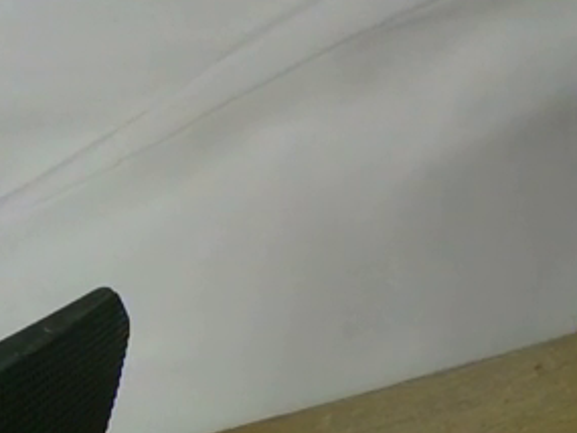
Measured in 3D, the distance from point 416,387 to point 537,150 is 3 in.
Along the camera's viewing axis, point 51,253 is 12 in out.
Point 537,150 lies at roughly 8 in from the camera.
